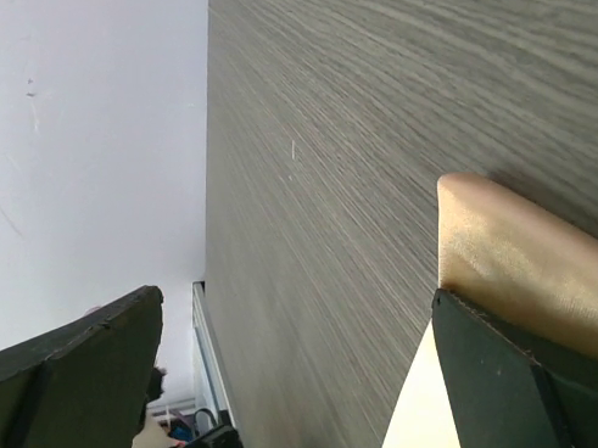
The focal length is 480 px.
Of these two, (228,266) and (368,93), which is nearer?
(368,93)

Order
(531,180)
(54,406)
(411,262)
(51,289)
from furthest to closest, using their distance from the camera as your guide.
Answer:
(51,289) → (411,262) → (531,180) → (54,406)

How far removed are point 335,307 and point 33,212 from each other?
45.8 centimetres

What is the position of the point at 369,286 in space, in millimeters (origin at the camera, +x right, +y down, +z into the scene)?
(30, 27, 202)

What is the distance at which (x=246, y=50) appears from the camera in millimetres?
339

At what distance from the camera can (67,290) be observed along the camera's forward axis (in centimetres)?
63.2

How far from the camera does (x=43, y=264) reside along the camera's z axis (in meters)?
0.60

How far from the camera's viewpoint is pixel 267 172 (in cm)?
32.0

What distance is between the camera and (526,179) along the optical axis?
119 millimetres

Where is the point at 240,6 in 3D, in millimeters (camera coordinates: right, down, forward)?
(-42, -155, 344)

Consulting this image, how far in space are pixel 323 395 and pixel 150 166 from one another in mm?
393

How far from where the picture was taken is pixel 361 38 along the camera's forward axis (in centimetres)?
18.9

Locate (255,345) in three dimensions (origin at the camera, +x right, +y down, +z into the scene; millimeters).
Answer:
(-37, 103, 401)

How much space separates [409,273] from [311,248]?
0.307 feet

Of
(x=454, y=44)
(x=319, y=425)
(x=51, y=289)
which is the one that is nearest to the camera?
(x=454, y=44)

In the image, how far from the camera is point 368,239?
0.653 feet

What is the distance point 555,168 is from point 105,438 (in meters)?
0.12

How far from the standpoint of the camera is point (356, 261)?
212 mm

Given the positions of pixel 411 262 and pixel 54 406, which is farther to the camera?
pixel 411 262

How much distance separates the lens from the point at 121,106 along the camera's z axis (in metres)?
0.52

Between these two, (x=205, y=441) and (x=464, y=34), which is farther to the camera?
(x=205, y=441)

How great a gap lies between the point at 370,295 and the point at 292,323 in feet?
0.36

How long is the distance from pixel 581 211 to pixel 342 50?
13.0 centimetres
